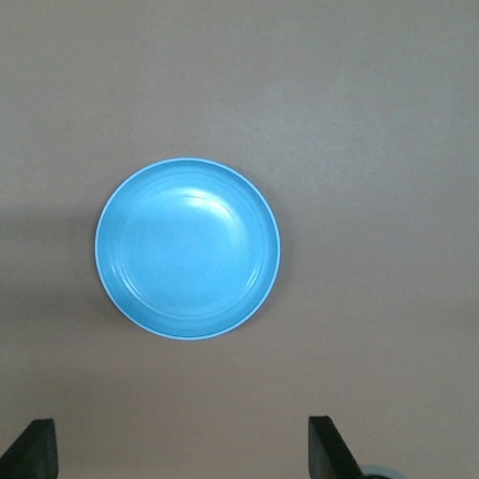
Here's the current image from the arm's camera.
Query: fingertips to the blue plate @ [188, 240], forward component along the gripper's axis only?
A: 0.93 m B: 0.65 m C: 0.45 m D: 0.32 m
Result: D
